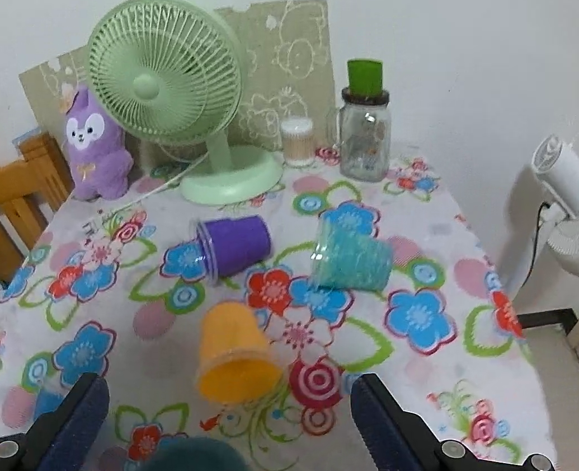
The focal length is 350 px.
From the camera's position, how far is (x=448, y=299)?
0.358 metres

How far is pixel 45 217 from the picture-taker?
0.717m

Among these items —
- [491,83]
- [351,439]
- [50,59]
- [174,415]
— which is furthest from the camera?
[491,83]

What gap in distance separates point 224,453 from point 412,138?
65.6 cm

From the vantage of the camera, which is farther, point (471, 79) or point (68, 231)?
point (471, 79)

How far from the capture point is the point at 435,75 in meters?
0.569

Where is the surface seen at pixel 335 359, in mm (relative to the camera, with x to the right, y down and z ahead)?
(47, 115, 312)

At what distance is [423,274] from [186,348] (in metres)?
0.283

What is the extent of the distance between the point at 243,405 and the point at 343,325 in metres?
0.129

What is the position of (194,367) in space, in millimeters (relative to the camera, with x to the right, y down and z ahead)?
(-91, 129, 312)

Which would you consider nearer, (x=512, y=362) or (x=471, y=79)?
(x=512, y=362)

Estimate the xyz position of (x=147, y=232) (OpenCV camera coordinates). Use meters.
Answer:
(-0.213, -0.008, 0.491)

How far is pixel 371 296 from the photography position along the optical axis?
0.369 meters

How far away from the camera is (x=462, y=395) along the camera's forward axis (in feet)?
0.886

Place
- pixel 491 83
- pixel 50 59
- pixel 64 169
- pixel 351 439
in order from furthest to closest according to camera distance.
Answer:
pixel 64 169
pixel 491 83
pixel 50 59
pixel 351 439

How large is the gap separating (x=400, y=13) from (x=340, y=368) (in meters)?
0.576

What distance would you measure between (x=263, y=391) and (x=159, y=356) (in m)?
0.121

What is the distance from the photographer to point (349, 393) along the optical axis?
0.930 feet

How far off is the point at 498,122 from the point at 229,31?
58.6 centimetres

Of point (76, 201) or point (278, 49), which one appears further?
point (76, 201)

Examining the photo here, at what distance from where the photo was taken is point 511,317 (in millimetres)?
330

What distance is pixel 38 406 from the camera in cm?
21.1

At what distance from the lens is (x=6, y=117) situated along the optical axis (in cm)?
54.0
